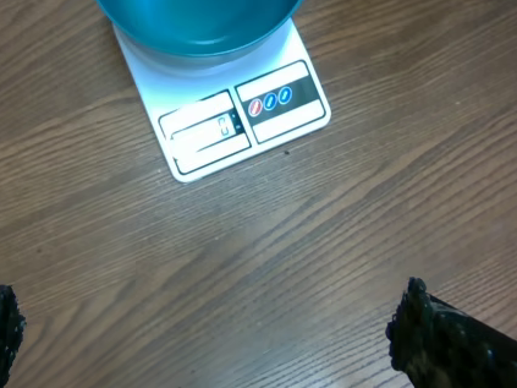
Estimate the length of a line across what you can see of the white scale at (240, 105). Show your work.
Physical span ~ 15.1 cm
Opposite edges: (145, 109), (303, 46)
Apparent span = sqrt((303 - 145)**2 + (109 - 46)**2) = 170 px
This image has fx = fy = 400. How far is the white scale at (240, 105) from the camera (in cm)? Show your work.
Distance from the camera = focal length * physical span / apparent span = 400 * 15.1 / 170 = 35.5 cm
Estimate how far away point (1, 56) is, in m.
0.376
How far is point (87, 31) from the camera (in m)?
0.379
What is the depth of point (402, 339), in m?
0.099
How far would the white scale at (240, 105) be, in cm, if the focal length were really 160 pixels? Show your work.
Distance from the camera = focal length * physical span / apparent span = 160 * 15.1 / 170 = 14.2 cm
